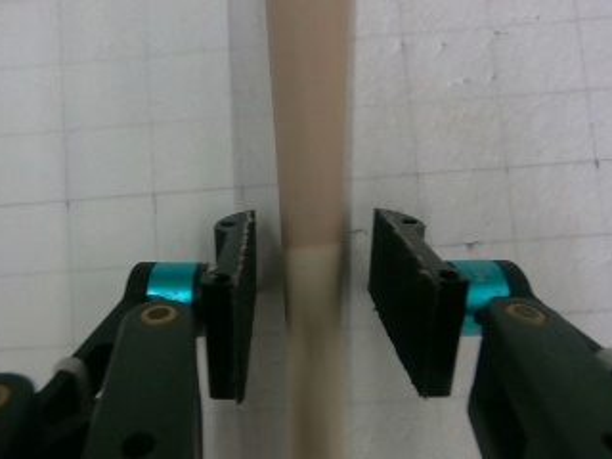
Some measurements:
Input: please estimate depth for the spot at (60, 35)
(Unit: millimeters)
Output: 111 millimeters
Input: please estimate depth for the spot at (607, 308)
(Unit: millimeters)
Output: 114 millimeters
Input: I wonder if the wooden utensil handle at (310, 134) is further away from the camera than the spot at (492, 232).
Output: Nope
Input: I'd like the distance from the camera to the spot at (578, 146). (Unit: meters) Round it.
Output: 0.12 meters
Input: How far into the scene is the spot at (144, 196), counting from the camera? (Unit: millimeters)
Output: 110 millimeters
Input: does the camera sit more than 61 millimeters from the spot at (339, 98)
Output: Yep
